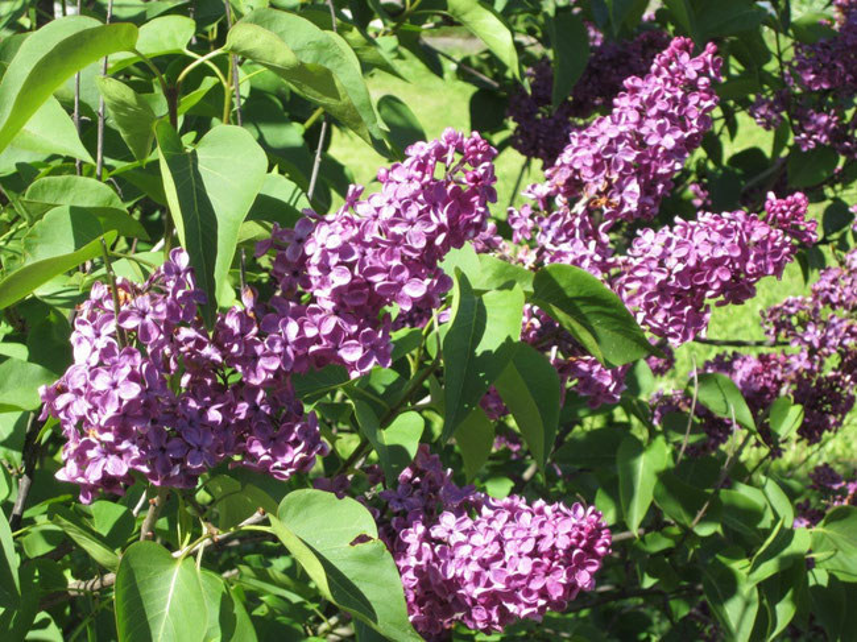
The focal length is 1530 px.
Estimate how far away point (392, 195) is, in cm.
66.5
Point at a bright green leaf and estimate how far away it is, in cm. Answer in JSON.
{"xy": [211, 195], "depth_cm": 62.3}
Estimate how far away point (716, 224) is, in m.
0.781
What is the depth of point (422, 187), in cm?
66.9
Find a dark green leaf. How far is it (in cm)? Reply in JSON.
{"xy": [477, 346], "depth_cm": 66.6}
